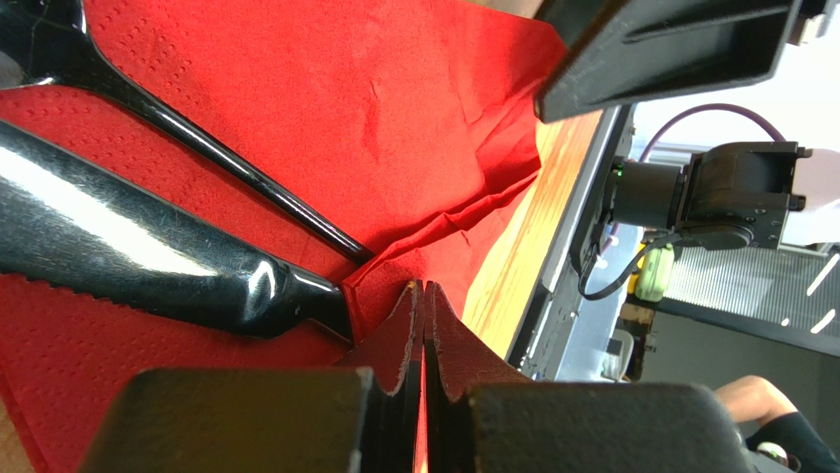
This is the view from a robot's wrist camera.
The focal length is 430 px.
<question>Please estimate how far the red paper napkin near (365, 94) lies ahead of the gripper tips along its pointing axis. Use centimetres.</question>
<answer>2.5 centimeters</answer>
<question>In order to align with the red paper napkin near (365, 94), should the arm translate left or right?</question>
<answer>left</answer>
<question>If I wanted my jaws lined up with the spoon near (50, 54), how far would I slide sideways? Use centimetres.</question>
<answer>left by 5.3 centimeters</answer>
